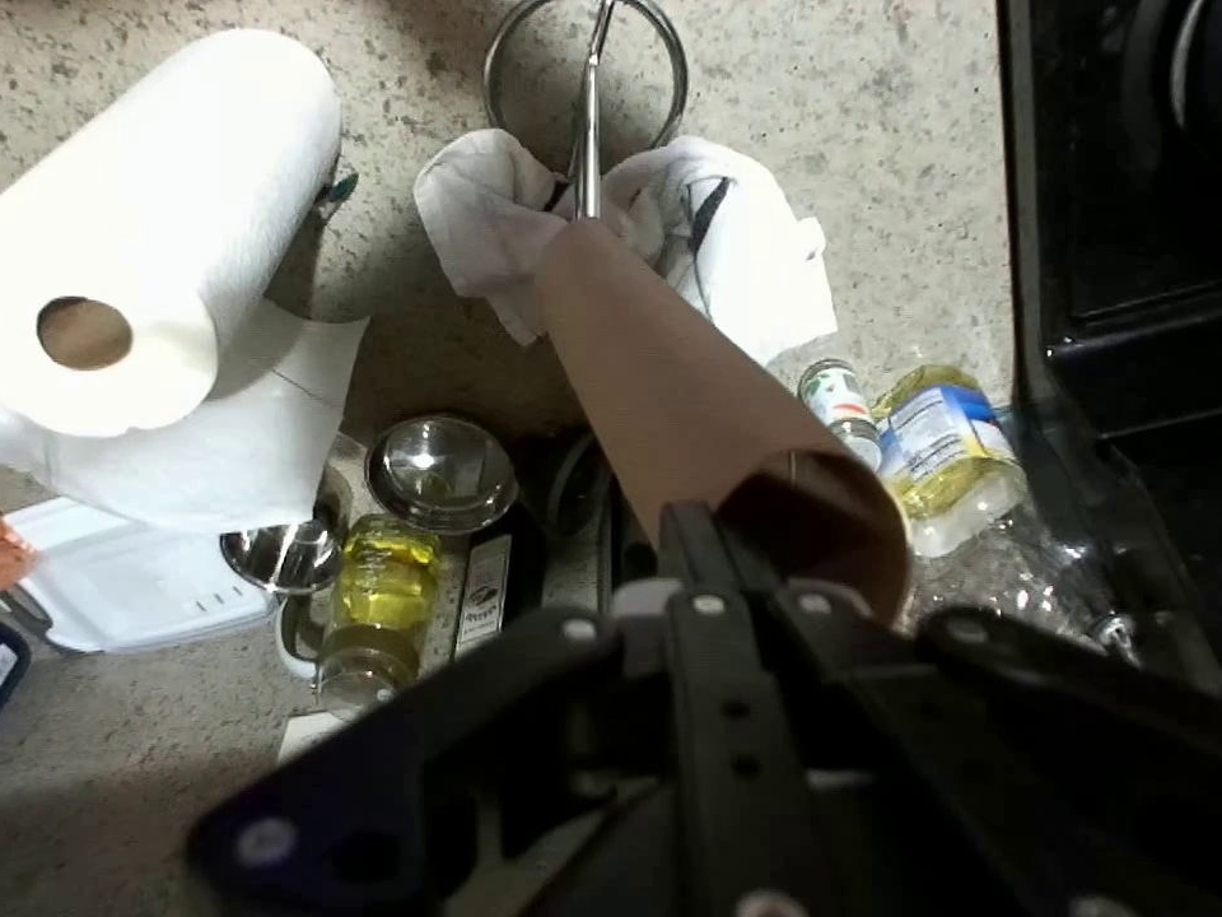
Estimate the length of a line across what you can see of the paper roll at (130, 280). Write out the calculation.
Real size ≈ 22.2 cm
Endpoints: (110, 107), (159, 525)
Apparent size = √((159 - 110)² + (525 - 107)²) = 421 px
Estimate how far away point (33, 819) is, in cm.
82.4
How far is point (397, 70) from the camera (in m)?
0.614
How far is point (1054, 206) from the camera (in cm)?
60.9
